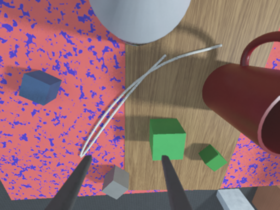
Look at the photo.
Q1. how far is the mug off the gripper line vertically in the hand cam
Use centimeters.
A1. 3.8 centimeters up

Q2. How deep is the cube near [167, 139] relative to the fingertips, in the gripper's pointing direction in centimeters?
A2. about 8.0 centimeters

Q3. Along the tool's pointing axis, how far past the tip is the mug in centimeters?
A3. about 4.1 centimeters

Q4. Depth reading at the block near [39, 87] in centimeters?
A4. about 17.9 centimeters

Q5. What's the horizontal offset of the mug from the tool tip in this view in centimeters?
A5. 11.7 centimeters to the right

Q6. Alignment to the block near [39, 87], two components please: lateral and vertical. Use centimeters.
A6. 11.9 centimeters to the left; 3.8 centimeters up

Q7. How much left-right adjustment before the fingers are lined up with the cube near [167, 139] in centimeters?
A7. 4.9 centimeters to the right

